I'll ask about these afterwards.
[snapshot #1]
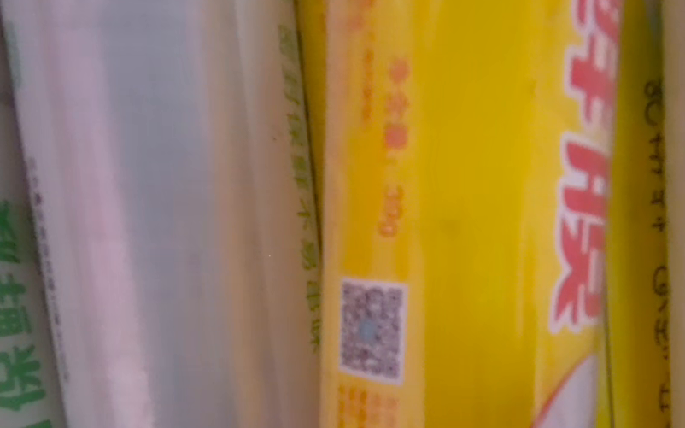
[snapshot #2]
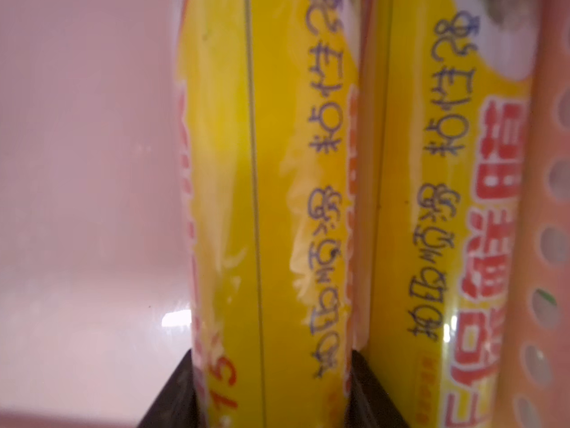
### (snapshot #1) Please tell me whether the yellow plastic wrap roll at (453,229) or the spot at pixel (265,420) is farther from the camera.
The spot at pixel (265,420)

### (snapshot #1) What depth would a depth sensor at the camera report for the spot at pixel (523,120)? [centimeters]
6.7 cm

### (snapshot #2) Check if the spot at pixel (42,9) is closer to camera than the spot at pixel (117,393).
Yes

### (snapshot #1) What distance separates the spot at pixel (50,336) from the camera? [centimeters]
11.5 cm

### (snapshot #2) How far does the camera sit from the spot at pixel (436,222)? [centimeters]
7.3 cm

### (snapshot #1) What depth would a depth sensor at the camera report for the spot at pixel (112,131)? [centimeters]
10.0 cm

